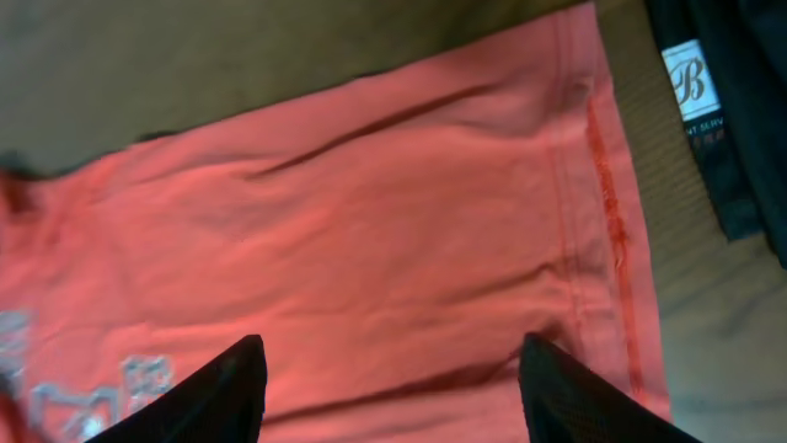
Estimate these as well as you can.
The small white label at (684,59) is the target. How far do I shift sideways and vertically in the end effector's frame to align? Right 14.5 cm, up 6.2 cm.
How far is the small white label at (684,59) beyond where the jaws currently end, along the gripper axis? Approximately 13.9 cm.
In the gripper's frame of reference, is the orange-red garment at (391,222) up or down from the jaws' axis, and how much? Down 3.3 cm.
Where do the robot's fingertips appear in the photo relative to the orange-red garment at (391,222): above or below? Below.
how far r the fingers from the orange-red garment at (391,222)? Approximately 15.7 cm.
